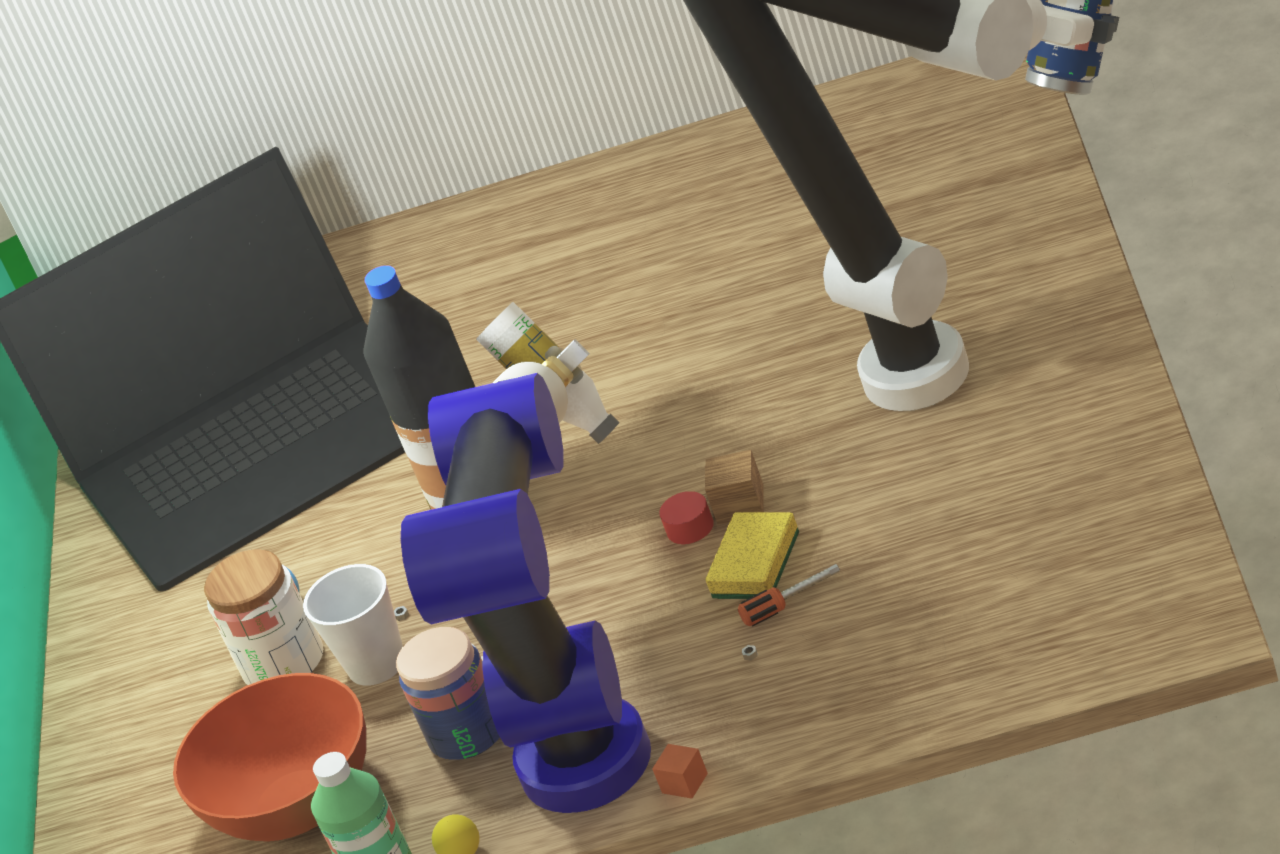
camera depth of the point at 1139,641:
3.10 meters
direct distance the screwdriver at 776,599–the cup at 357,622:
0.40 meters
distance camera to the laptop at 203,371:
3.76 meters
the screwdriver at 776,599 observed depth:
3.26 meters
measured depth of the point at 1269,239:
4.76 meters
